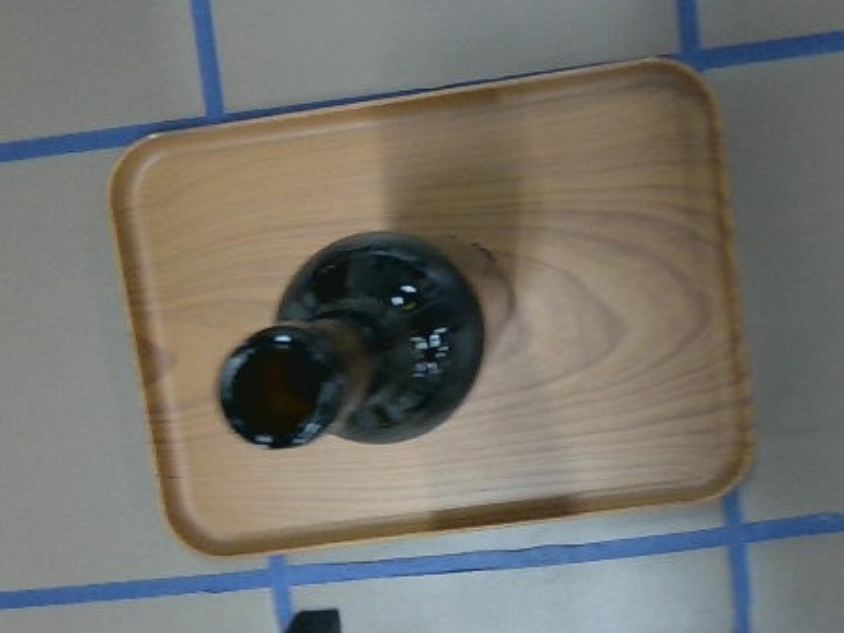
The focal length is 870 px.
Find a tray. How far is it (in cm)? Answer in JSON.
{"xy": [607, 404], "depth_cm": 45.1}
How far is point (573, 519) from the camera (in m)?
0.46
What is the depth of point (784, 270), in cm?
44.2
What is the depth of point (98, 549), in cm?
47.7
